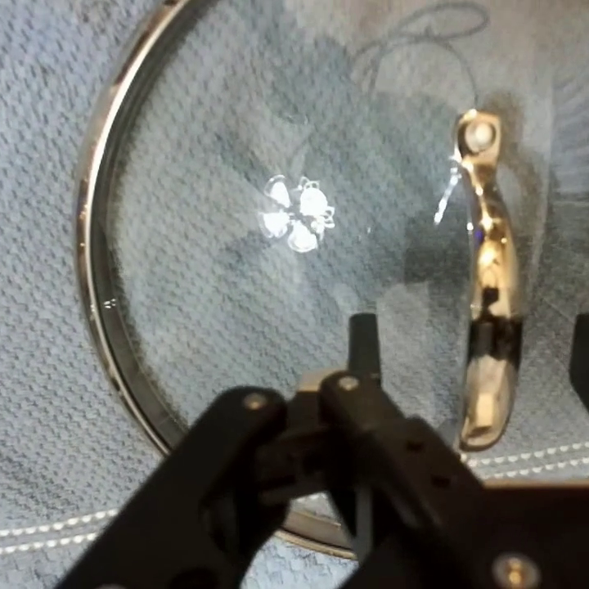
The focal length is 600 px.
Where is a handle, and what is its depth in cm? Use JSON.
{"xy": [496, 313], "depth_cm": 16.7}
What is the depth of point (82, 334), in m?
0.223
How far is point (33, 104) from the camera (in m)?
0.193
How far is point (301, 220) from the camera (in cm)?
21.3
